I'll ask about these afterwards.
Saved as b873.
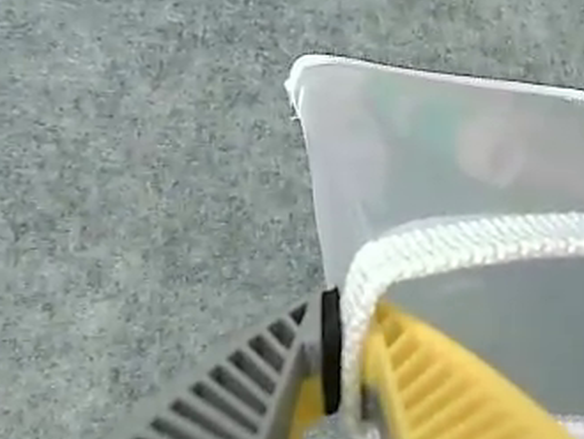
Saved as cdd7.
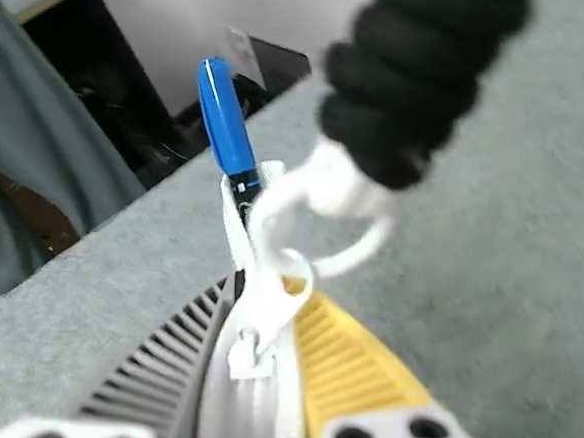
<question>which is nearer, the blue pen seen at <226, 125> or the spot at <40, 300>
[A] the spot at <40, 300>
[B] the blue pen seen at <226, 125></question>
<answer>[B] the blue pen seen at <226, 125></answer>
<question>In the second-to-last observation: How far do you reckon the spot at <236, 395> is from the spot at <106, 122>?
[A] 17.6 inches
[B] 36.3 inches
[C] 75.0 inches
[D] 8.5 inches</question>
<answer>[D] 8.5 inches</answer>
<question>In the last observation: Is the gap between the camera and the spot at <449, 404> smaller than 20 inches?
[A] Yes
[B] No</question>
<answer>[A] Yes</answer>
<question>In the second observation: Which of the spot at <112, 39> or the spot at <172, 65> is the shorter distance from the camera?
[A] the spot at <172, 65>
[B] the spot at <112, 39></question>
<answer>[B] the spot at <112, 39></answer>
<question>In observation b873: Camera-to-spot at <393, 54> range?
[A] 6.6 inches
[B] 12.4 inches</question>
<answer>[B] 12.4 inches</answer>
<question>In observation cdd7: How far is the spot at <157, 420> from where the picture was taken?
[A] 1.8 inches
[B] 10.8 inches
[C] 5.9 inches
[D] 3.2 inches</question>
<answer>[D] 3.2 inches</answer>
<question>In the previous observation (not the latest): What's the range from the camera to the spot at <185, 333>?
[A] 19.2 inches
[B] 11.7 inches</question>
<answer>[B] 11.7 inches</answer>
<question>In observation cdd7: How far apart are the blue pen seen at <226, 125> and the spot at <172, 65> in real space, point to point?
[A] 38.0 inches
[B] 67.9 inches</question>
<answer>[B] 67.9 inches</answer>
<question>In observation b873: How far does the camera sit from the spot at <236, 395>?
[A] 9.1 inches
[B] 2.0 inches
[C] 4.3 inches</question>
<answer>[C] 4.3 inches</answer>
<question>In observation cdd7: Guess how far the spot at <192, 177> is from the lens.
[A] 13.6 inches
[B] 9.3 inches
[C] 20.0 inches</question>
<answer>[C] 20.0 inches</answer>
